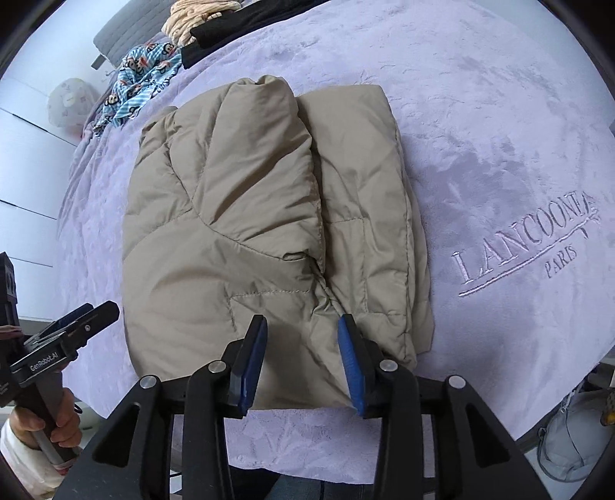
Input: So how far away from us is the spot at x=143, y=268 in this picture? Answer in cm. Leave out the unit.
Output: 16.7
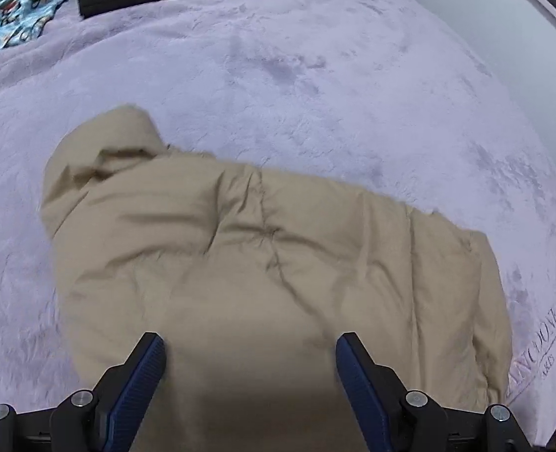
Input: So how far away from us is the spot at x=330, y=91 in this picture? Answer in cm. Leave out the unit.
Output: 34.9
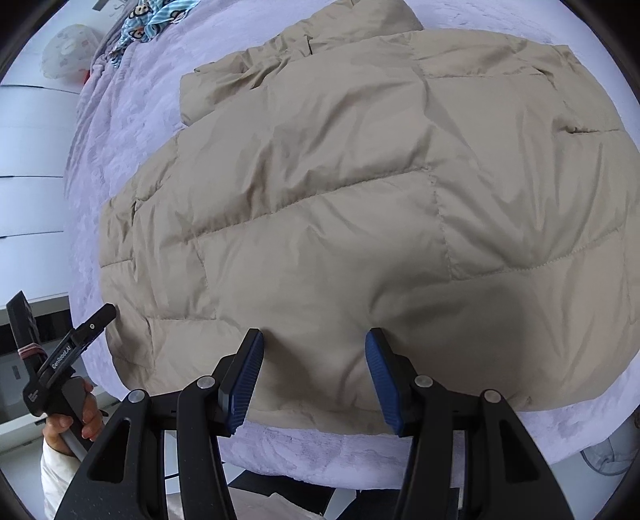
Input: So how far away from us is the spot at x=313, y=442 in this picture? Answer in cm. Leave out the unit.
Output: 14.3
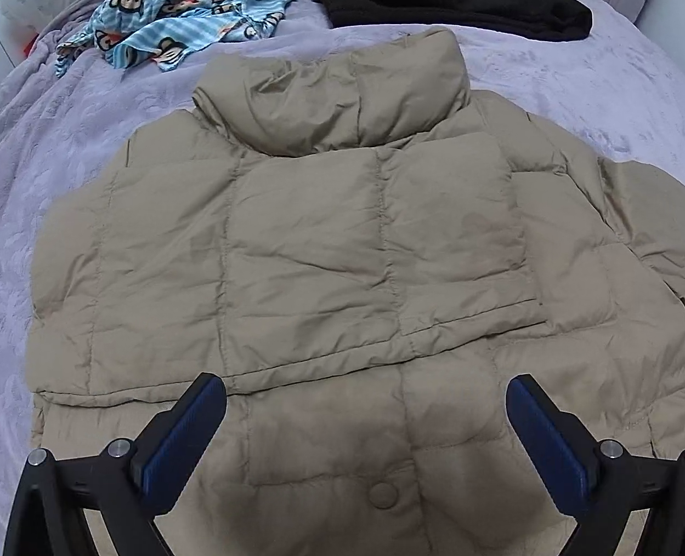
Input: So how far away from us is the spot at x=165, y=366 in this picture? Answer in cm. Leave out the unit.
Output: 16.9
